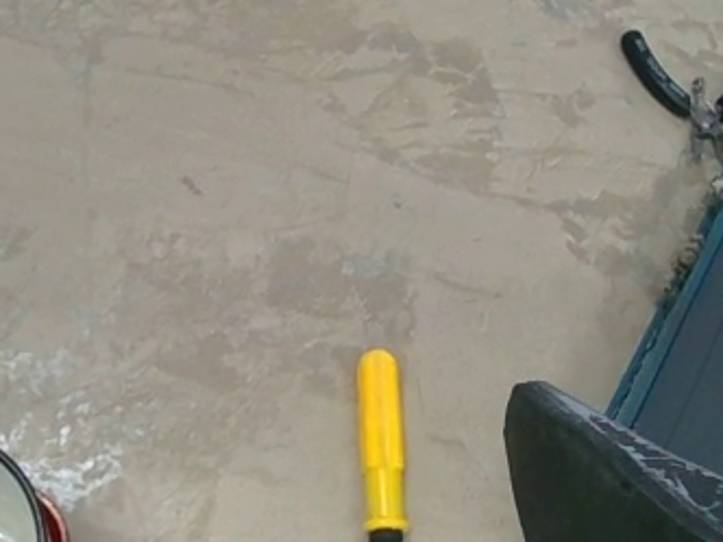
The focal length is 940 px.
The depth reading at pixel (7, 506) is 33.1 cm.
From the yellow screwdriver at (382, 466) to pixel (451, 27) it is 27.0 cm.
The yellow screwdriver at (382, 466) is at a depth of 40.2 cm.
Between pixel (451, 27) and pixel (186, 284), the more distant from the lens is pixel (451, 27).
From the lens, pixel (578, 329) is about 46.9 cm away.
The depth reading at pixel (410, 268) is 46.7 cm.
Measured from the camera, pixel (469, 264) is 47.4 cm away.
